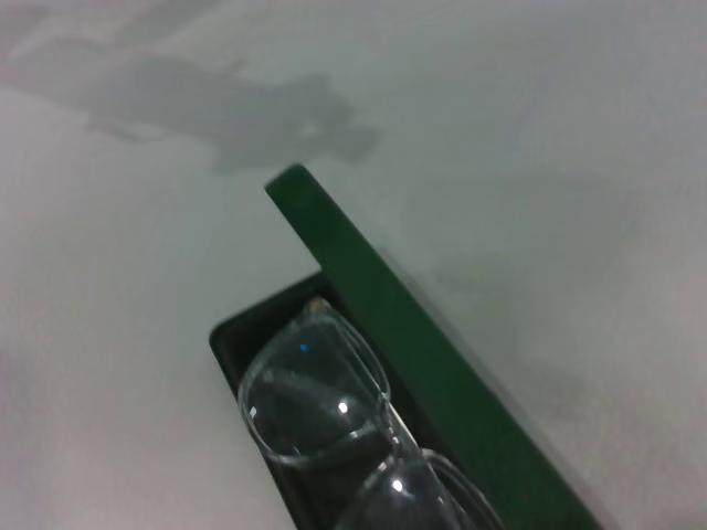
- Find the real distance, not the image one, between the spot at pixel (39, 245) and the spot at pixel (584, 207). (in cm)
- I'd say 24.4 cm.
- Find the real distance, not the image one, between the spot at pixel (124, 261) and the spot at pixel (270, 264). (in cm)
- I'd say 6.8 cm.
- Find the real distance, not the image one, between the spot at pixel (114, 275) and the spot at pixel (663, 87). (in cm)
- I'd say 26.4 cm.
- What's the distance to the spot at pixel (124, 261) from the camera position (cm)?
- Somewhere near 29.8 cm.
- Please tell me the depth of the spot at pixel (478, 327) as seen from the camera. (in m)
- Approximately 0.249 m.
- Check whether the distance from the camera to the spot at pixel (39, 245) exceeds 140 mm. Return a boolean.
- true
